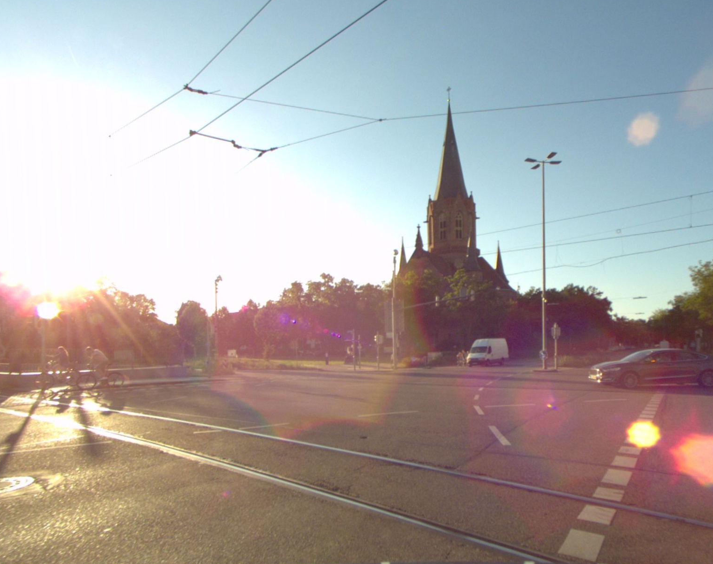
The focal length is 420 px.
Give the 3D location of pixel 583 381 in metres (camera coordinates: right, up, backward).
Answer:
(10.85, -4.70, -18.97)

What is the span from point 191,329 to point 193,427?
48.4m

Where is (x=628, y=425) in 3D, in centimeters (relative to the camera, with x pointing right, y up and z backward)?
(542, -283, -775)

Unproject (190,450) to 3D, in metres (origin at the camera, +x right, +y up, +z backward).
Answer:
(-2.80, -2.87, -7.05)

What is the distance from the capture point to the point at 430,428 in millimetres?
7921

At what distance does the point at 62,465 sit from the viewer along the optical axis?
642 centimetres

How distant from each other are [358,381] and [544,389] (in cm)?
908

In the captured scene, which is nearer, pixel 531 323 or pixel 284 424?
pixel 284 424

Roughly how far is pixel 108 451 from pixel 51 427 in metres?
3.99

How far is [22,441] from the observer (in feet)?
27.4

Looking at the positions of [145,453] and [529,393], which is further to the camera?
[529,393]

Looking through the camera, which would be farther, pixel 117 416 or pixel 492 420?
pixel 117 416

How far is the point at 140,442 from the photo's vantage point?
7.81 meters

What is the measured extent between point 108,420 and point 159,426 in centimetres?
208

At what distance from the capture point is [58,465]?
639cm

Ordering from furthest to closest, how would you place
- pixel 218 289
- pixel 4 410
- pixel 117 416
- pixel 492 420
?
1. pixel 218 289
2. pixel 4 410
3. pixel 117 416
4. pixel 492 420

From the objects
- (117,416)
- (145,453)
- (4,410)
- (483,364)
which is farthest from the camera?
(483,364)

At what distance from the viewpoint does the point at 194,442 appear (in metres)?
7.63

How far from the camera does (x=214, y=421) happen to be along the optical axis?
32.2 ft

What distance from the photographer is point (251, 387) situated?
740 inches

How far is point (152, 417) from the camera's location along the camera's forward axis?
10.9 m

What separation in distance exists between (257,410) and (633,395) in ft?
40.3

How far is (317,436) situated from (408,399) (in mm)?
6005
